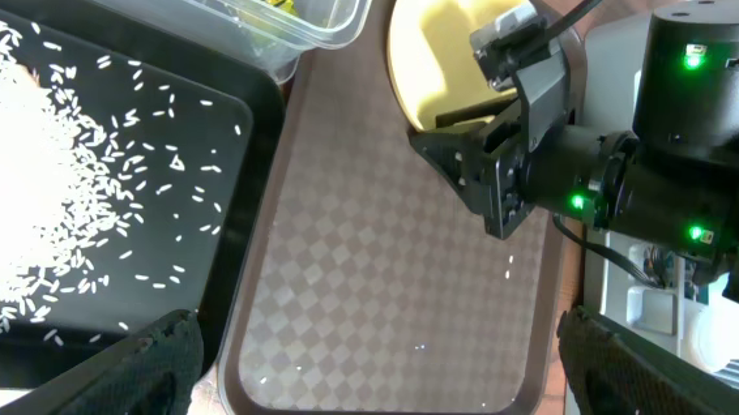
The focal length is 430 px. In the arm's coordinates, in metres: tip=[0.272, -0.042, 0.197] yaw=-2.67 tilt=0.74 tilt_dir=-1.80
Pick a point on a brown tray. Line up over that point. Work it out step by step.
Brown tray: at (393, 321)
Where the gripper would land: (214, 256)
Gap right in the picture ~ 0.136 m
Gap up in the picture ~ -0.055 m
Picture right, in the arm's axes = (cos(yaw), sin(yaw)) = (cos(-2.67), sin(-2.67)) = (-0.891, -0.454)
Picture up, in the arm's axes = (-sin(yaw), cos(yaw)) = (0.454, -0.891)
Move = gap right * picture right + gap up * picture up = 0.136 * (-0.891, -0.454) + (-0.055) * (0.454, -0.891) = (-0.146, -0.013) m
New position = tip + move = (0.272, -0.042) + (-0.146, -0.013) = (0.126, -0.055) m
Length of the move = sqrt((-0.146)**2 + (-0.013)**2) = 0.147 m
Already lined up (within 0.02 m)? 0.147 >= 0.02, so no
